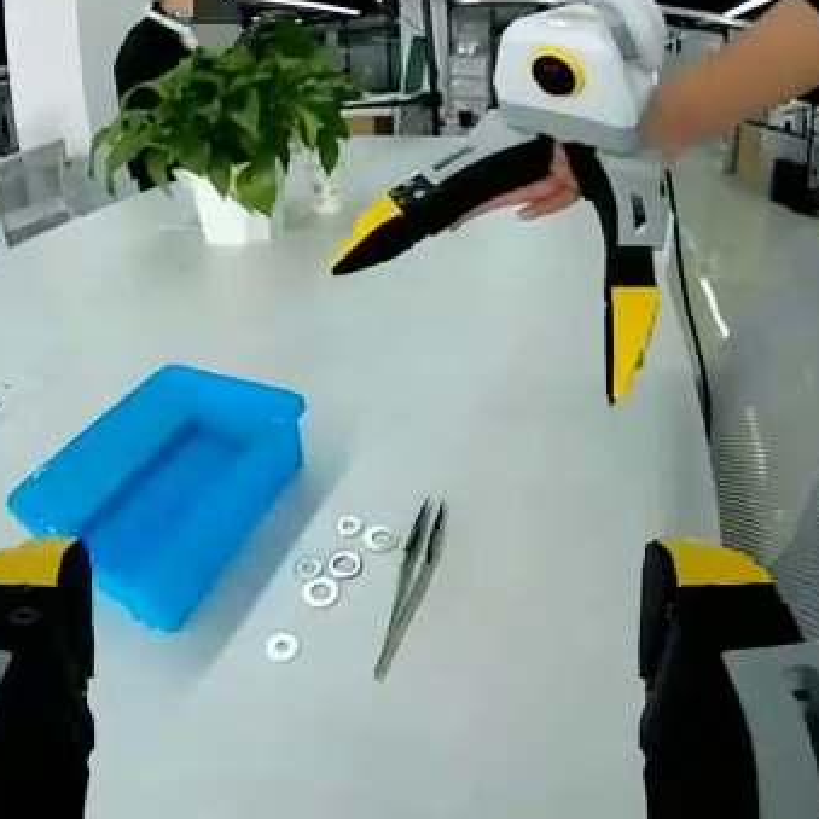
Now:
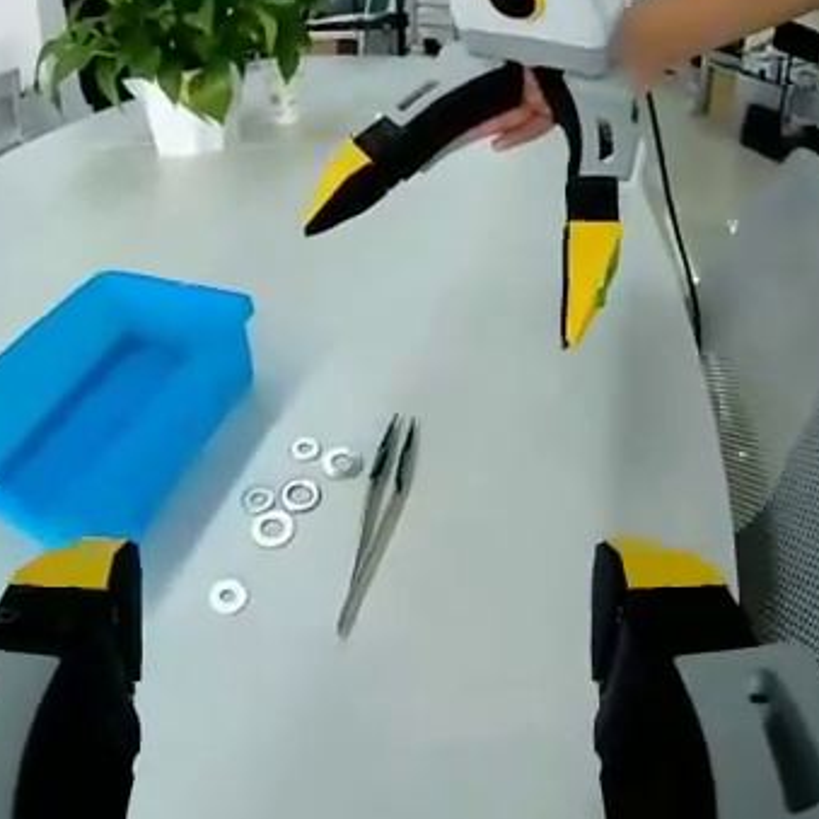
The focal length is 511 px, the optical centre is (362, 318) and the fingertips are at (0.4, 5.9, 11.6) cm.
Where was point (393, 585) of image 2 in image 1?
[429, 635]
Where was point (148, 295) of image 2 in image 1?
[208, 389]
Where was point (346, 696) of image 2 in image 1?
[387, 728]
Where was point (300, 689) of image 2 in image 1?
[341, 722]
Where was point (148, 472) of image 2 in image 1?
[210, 545]
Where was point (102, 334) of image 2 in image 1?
[167, 422]
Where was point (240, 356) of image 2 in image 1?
[292, 447]
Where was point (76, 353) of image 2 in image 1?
[143, 439]
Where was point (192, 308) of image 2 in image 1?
[248, 402]
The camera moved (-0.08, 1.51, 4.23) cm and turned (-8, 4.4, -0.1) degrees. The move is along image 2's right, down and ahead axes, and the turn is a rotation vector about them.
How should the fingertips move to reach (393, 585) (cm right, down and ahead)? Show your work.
Match in image 1: (429, 635)
Lens distortion: too large to triangulate
Depth by eye ~ 18.9 cm
Right of the camera ~ 1.3 cm
Down from the camera ~ 11.0 cm
Offset = (right, down, depth) - fingertips = (1.3, 11.0, 18.9) - (0.4, 5.9, 11.6) = (0.9, 5.1, 7.3) cm
If I closed now, would that point be between the fingertips? no
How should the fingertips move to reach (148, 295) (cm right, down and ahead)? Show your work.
Match in image 1: (208, 389)
Lens distortion: too large to triangulate
Depth by eye ~ 29.6 cm
Right of the camera ~ -13.2 cm
Down from the camera ~ -1.4 cm
Offset = (right, down, depth) - fingertips = (-13.2, -1.4, 29.6) - (0.4, 5.9, 11.6) = (-13.6, -7.3, 18.0) cm
If I closed now, would that point be between the fingertips? no
